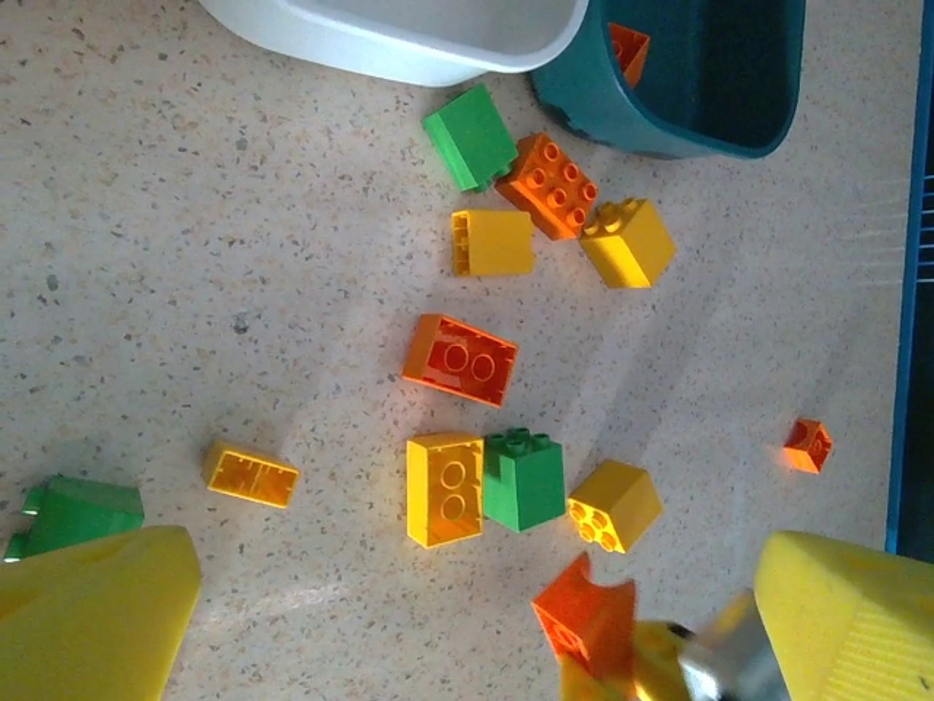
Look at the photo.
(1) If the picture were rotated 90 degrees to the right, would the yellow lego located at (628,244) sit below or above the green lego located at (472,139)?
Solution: below
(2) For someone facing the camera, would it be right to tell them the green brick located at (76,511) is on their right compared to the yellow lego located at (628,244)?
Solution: yes
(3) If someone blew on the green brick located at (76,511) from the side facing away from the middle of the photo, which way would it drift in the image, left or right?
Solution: right
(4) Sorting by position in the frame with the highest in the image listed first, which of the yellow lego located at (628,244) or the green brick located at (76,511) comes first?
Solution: the yellow lego
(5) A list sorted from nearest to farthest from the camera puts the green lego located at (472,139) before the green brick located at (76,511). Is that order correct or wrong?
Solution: wrong
